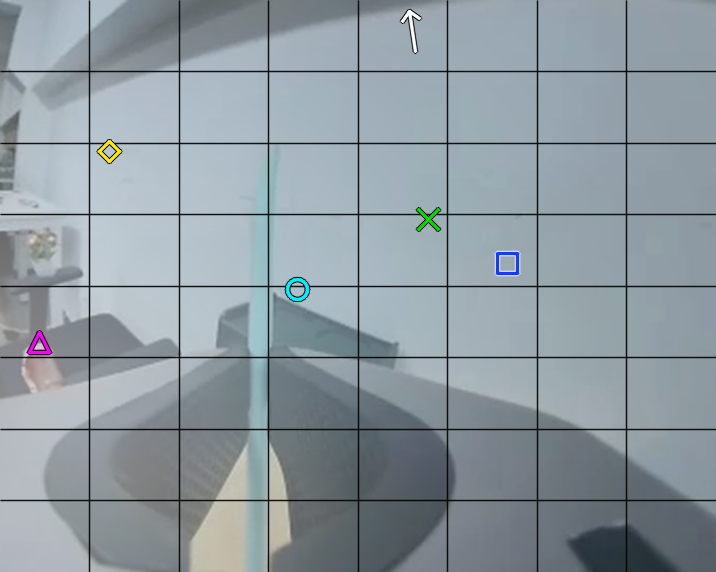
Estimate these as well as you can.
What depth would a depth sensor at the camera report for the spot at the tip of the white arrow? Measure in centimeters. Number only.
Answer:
38.4
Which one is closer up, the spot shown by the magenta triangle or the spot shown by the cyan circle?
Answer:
spot shown by the cyan circle
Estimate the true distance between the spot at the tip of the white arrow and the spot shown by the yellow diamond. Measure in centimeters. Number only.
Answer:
112.8
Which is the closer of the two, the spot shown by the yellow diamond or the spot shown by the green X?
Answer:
spot shown by the green X
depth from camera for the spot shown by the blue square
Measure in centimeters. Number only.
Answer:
42.9
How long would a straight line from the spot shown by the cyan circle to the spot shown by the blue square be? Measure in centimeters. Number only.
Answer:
34.4
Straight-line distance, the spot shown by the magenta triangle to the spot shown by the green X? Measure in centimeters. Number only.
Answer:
109.9
